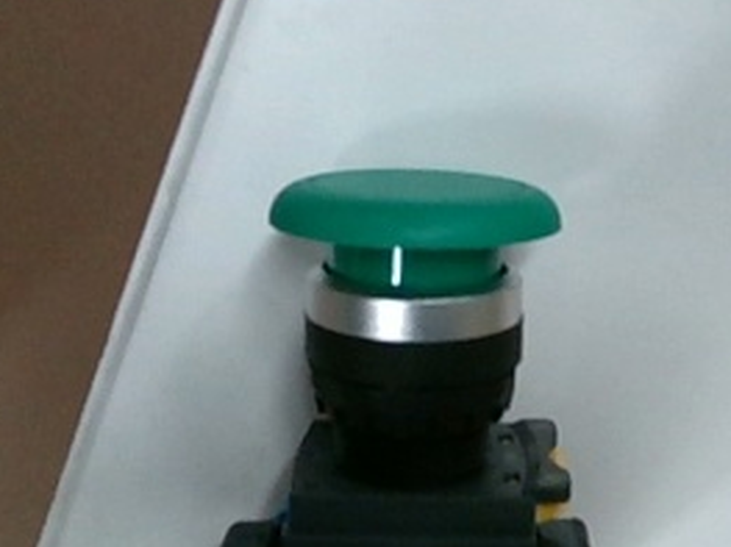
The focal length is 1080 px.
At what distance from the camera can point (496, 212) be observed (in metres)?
0.14

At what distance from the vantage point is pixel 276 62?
165 millimetres

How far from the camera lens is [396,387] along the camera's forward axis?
0.450ft

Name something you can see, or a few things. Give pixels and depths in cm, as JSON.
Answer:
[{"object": "green-capped button", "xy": [409, 348], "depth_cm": 13.6}]

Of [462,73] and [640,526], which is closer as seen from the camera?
[462,73]

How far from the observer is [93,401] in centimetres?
16.9

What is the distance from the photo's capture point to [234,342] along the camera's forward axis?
16.8cm

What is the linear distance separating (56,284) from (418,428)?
0.434ft

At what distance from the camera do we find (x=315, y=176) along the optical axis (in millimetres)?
152

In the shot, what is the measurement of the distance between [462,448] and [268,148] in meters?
0.06

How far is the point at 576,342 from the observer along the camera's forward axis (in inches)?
7.47

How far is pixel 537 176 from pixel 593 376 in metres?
0.04

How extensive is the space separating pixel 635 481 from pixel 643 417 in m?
0.01

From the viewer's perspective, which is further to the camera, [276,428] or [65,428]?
[65,428]

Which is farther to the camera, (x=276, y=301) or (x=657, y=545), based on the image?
(x=657, y=545)

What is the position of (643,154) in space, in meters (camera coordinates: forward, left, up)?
(0.179, -0.047, 0.020)

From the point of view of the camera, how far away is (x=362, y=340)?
13.7cm

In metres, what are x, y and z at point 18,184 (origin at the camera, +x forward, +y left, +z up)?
(0.242, 0.075, 0.020)
